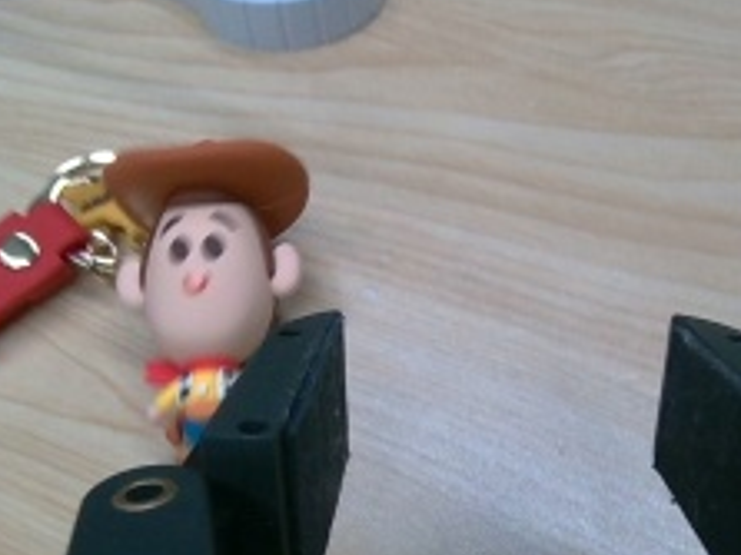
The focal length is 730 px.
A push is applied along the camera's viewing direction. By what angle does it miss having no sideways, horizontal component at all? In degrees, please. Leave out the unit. 41
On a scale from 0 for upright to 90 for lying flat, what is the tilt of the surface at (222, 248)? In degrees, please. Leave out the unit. 69
